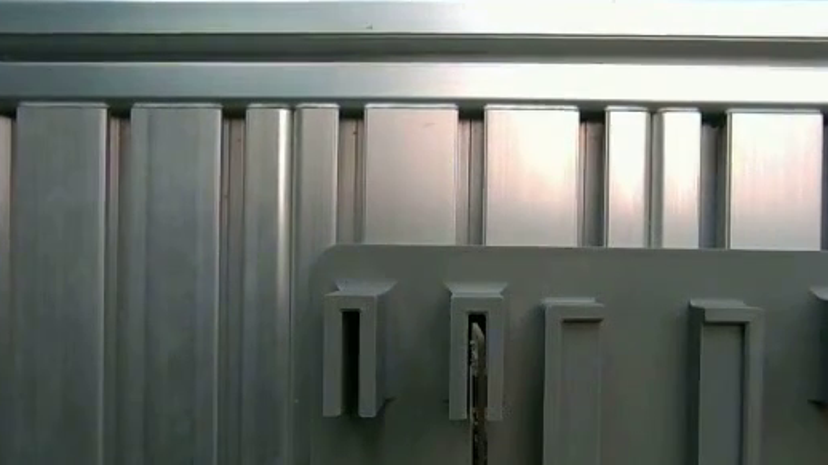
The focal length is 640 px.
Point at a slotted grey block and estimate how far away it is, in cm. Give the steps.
Pixel: (726, 328)
Endpoints: (689, 400), (761, 400)
Apparent size = 761 - 689 = 72 px
Actual size ≈ 2.0 cm
Distance = focal length × actual size / apparent size = 640 × 2.0 / 72 = 17.8 cm
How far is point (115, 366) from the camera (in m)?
0.211
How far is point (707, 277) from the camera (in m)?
0.199
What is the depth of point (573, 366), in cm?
19.1
